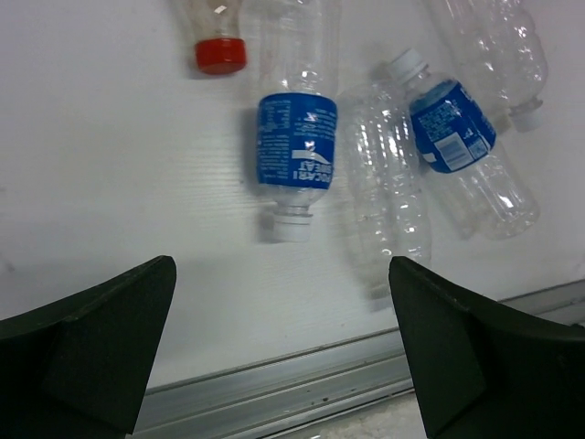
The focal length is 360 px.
### In the actual world, the spot at x=401, y=401 is how far from the spot at x=19, y=353?
0.389 m

### Find the red-capped bottle and give the pixel.
x=219, y=55

### please estimate depth for the table @ x=110, y=183
0.273 m

### Is a plain bottle visible? Return a boolean.
true

### Where in the image can you see a blue-labelled bottle?
x=294, y=142

### what is distance of the spot at x=208, y=413 to the camera
0.308 m

